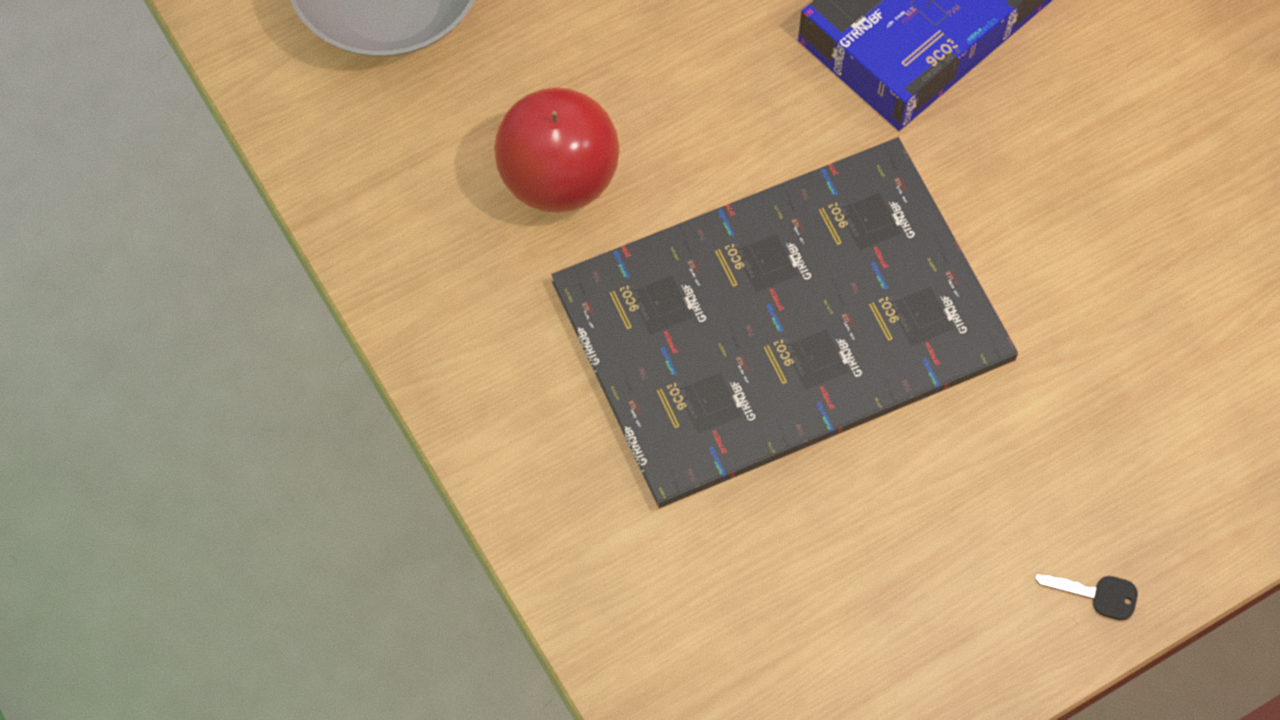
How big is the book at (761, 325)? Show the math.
Actual span ≈ 23.5 cm
Edges: (604, 391), (958, 244)
Apparent span = √((958 − 604)² + (391 − 244)²) = 383 px
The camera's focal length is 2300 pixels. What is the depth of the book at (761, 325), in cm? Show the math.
Distance = focal length × actual span ÷ apparent span = 2300 × 23.5 ÷ 383 = 141.1 cm
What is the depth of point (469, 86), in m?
1.456
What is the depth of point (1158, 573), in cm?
132.7
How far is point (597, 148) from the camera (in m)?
1.371
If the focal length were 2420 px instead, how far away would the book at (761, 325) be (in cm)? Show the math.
Distance = focal length × actual span ÷ apparent span = 2420 × 23.5 ÷ 383 = 148.5 cm
